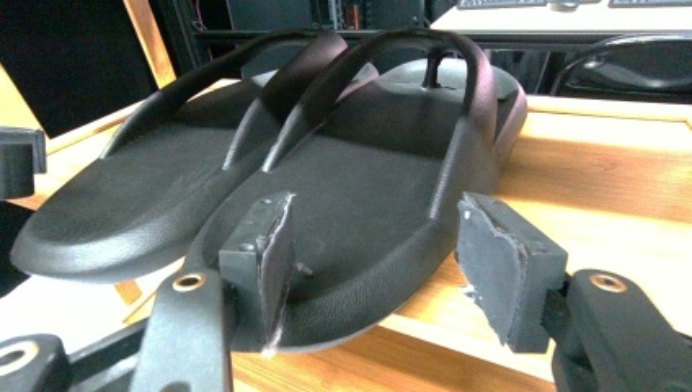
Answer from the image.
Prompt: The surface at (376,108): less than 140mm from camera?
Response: No

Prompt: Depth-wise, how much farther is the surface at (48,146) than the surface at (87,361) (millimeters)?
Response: About 216mm.

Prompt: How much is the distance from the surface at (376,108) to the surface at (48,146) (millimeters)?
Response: I'd say 258mm.

